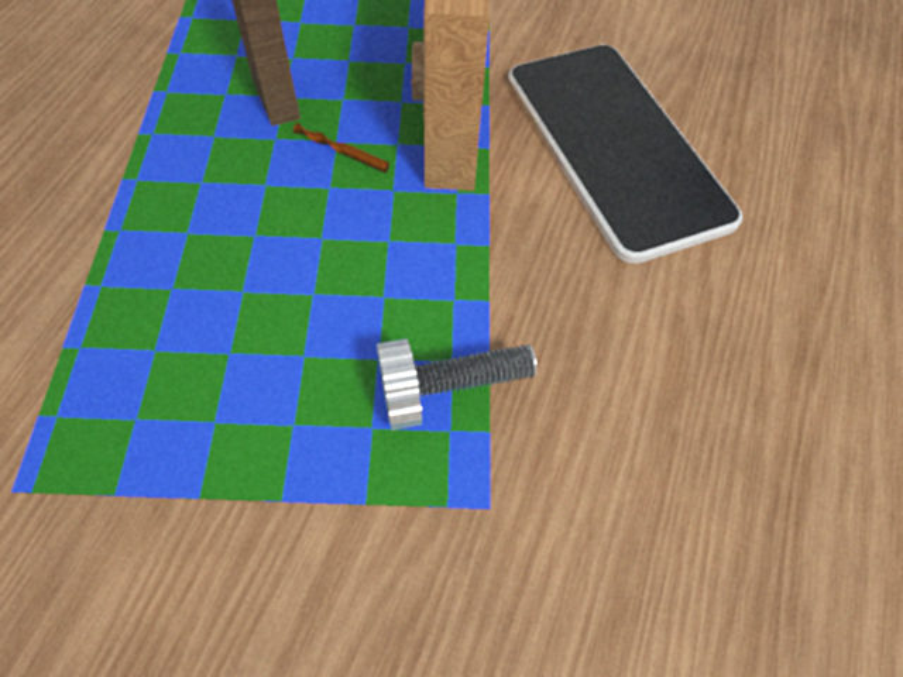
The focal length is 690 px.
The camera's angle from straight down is 30°.
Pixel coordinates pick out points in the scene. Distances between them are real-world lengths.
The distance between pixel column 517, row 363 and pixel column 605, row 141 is 0.168 metres.
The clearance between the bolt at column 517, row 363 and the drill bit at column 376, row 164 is 0.122 metres.
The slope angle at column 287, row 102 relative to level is 90°.
